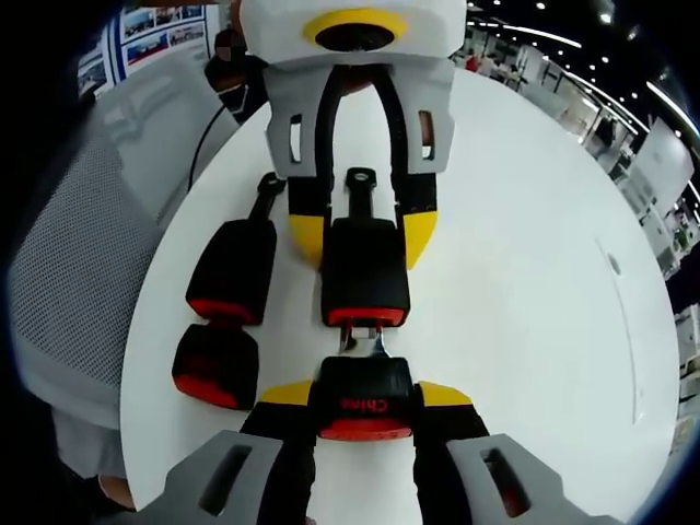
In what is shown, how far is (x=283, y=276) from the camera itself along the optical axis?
0.168 m

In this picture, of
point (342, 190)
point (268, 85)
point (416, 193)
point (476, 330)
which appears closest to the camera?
point (268, 85)

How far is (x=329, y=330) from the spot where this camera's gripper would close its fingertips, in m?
0.039

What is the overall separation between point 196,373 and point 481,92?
101.1 cm

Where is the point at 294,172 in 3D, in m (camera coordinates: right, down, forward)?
(-0.034, -0.055, 0.118)

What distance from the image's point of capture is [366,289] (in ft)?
0.450

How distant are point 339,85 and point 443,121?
59 mm

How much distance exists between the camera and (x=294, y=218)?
0.136 meters

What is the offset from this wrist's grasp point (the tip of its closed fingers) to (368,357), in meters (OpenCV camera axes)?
(0.003, -0.010, 0.006)

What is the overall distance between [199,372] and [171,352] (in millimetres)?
65

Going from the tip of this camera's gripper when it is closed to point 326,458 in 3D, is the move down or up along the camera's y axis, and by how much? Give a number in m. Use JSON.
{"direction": "down", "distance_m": 0.055}

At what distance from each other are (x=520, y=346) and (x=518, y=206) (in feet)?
0.587

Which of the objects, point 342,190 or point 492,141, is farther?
point 492,141

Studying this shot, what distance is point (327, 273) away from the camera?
5.66 inches

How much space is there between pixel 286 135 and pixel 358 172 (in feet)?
0.408

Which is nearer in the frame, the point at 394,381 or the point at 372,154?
the point at 394,381

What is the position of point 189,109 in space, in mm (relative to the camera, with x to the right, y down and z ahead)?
(-263, -254, 226)

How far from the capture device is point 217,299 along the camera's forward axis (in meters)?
0.121

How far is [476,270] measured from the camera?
179 millimetres

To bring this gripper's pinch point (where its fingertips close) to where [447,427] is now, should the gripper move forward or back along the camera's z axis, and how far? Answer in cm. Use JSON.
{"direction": "back", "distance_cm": 5.9}

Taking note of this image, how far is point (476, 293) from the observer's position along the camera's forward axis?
16.9 cm

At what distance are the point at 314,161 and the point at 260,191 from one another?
115mm

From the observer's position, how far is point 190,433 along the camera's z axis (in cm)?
10.2

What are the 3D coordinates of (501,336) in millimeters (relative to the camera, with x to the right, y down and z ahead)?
(114, 51, 151)

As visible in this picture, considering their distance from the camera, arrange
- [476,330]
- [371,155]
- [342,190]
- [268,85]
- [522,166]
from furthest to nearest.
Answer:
[522,166] > [371,155] > [342,190] > [476,330] > [268,85]

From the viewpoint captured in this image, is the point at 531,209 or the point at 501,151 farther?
the point at 501,151

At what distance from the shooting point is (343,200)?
0.210 metres
